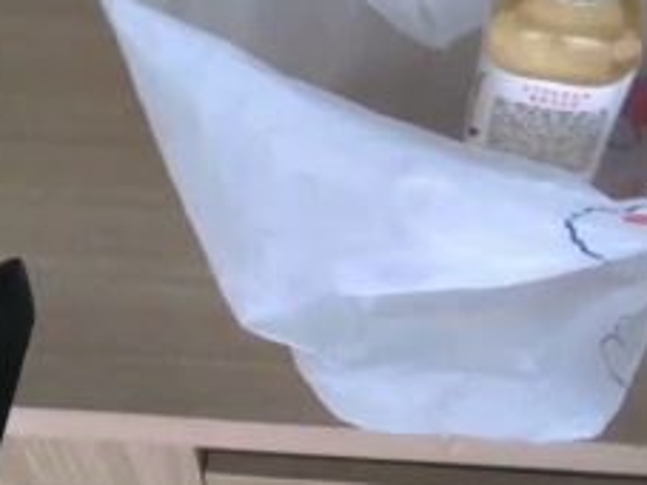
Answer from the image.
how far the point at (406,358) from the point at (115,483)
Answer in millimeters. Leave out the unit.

239

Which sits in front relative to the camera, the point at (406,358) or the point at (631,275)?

point at (406,358)

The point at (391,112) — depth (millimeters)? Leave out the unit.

518

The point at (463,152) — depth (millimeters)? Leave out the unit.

309

